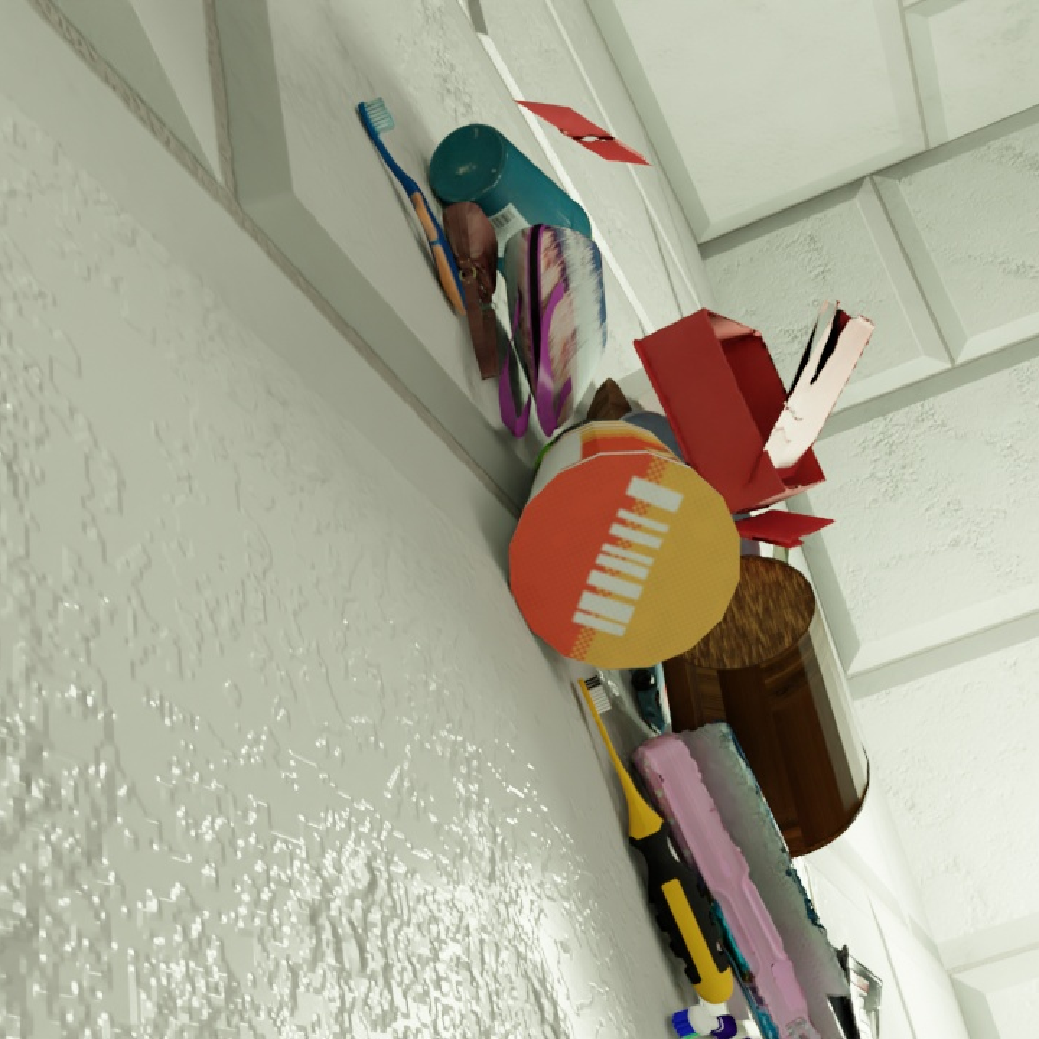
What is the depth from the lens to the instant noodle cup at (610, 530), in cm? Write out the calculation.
Edge pixels: (623, 421), (623, 669)
Physical size parallel to the image plane ≈ 14.3 cm
Size in pixels = 669 - 421 = 248 px
Focal length ≈ 1320 px
Depth = focal length · physical size / size in pixels = 1320 · 14.3 / 248 = 76.1 cm
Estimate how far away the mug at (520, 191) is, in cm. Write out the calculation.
Edge pixels: (470, 123), (590, 236)
Physical size parallel to the image plane ≈ 11.4 cm
Size in pixels = √((590 - 470)² + (236 - 123)²) = 165 px
Depth = focal length · physical size / size in pixels = 1320 · 11.4 / 165 = 91.2 cm
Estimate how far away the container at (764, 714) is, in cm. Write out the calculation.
Edge pixels: (746, 667), (810, 854)
Physical size parallel to the image plane ≈ 12.8 cm
Size in pixels = √((810 - 746)² + (854 - 667)²) = 198 px
Depth = focal length · physical size / size in pixels = 1320 · 12.8 / 198 = 85.3 cm
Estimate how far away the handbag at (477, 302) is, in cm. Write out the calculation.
Edge pixels: (456, 202), (498, 377)
Physical size parallel to the image plane ≈ 11.4 cm
Size in pixels = √((498 - 456)² + (377 - 202)²) = 180 px
Depth = focal length · physical size / size in pixels = 1320 · 11.4 / 180 = 83.6 cm
